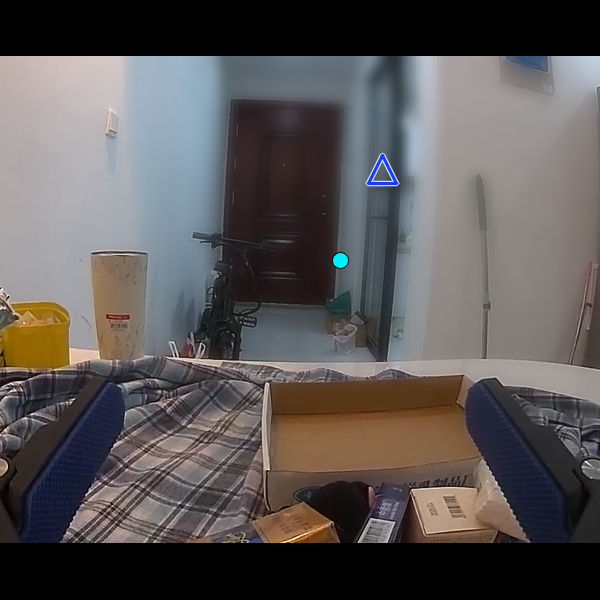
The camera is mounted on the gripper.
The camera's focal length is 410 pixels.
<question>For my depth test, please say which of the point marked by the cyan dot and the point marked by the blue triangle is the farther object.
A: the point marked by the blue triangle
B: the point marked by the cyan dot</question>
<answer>B</answer>
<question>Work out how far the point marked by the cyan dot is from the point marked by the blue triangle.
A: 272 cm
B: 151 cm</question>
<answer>B</answer>
